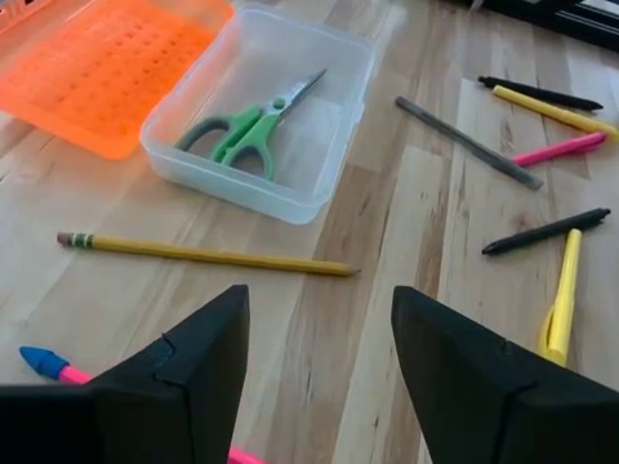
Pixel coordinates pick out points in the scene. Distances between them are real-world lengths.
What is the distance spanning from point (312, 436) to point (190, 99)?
0.260m

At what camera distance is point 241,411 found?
213mm

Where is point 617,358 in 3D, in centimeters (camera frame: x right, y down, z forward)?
(20.5, 8.5, 28.5)

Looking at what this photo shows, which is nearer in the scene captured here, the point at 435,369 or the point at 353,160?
the point at 435,369

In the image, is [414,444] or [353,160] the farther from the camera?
[353,160]

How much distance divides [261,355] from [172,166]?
134mm

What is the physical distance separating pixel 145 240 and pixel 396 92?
11.32 inches

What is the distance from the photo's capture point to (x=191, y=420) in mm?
60

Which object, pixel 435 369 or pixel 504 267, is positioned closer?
pixel 435 369

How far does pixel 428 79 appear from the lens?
44.8cm

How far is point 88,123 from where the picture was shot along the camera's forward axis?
0.971ft

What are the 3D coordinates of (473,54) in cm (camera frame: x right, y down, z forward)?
(19.3, -20.9, 50.1)

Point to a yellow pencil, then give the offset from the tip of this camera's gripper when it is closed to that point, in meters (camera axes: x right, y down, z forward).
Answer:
(206, 255), offset (-0.069, -0.005, 0.150)

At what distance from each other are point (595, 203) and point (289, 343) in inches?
12.30

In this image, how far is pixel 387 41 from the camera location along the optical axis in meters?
0.478

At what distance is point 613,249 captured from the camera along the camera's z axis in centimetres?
34.9

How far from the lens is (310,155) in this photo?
0.336m

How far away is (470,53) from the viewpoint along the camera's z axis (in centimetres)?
50.1
